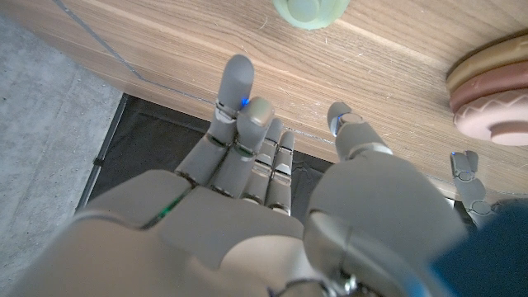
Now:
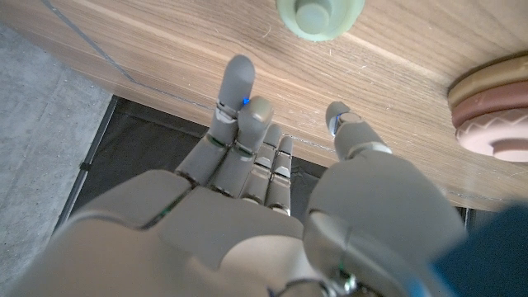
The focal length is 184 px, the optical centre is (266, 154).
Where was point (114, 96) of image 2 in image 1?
[124, 94]
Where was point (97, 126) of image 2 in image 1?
[109, 123]
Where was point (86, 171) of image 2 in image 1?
[99, 166]
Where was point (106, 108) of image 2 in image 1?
[116, 106]
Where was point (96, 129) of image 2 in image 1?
[108, 127]
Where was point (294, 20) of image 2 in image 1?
[287, 8]
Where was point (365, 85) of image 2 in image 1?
[363, 74]
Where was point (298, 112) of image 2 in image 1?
[299, 105]
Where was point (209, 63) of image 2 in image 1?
[211, 58]
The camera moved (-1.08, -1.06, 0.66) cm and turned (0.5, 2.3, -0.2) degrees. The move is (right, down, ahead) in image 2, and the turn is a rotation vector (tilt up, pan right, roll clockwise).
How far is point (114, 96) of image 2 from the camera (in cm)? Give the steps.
In image 1: (124, 94)
Lens distortion: small
With the camera's turn undone = (124, 94) rotated by (-0.5, -2.3, 0.2) degrees = (112, 93)
Shift in y = 93 - 96 = -3 px, too small to triangulate
Depth ≈ 71.4 cm
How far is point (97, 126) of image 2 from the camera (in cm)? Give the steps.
In image 1: (109, 123)
Lens distortion: small
With the camera's turn undone = (109, 123) rotated by (-0.5, -2.3, 0.2) degrees = (96, 123)
Shift in y = 123 - 126 = -3 px, too small to triangulate
Depth ≈ 70.0 cm
